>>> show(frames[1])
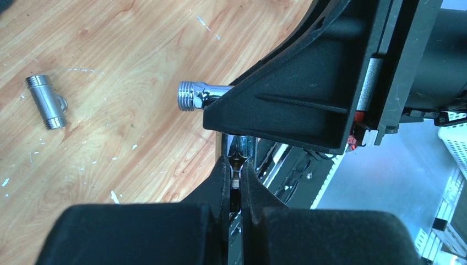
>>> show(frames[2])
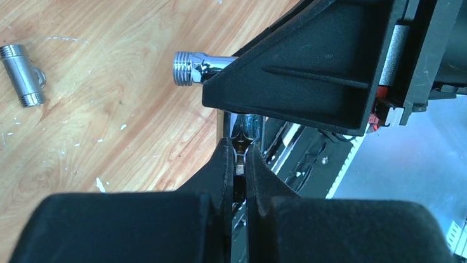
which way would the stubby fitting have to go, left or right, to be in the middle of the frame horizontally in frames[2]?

Right

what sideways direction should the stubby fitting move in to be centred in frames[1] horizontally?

Right

